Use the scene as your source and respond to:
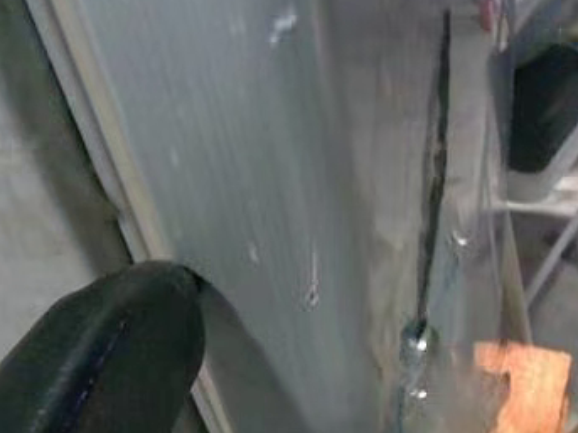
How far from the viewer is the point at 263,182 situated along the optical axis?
0.288 feet

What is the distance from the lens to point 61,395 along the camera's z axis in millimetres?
67

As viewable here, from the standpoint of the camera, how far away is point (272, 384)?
0.109m

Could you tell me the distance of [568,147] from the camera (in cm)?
83.2

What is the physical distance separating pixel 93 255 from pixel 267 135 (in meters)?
0.036

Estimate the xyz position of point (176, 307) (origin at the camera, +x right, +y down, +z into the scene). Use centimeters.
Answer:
(-1.4, 1.2, 8.9)

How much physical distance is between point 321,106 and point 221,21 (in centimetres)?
1.6

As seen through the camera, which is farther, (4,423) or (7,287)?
(7,287)

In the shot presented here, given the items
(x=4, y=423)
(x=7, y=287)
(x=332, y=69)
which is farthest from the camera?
(x=7, y=287)

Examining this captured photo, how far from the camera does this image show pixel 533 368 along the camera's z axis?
0.794 metres

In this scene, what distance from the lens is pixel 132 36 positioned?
80mm

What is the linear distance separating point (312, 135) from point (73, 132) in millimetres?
32

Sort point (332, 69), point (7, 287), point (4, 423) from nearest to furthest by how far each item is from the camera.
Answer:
point (4, 423) < point (332, 69) < point (7, 287)

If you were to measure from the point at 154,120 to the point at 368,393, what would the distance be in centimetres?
5.8

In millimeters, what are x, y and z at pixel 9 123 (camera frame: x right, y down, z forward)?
(-35, -12, 93)

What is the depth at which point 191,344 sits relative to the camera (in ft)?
0.309

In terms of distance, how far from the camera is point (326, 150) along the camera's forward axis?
0.088 metres

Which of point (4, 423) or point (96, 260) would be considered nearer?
point (4, 423)

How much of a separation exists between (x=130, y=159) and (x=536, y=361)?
800 millimetres

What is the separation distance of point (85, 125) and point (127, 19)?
0.018 meters

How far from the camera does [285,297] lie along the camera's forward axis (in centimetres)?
9.8

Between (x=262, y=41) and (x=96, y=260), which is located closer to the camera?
(x=262, y=41)

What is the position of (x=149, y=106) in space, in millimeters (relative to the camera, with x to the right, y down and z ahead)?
(-16, -13, 85)
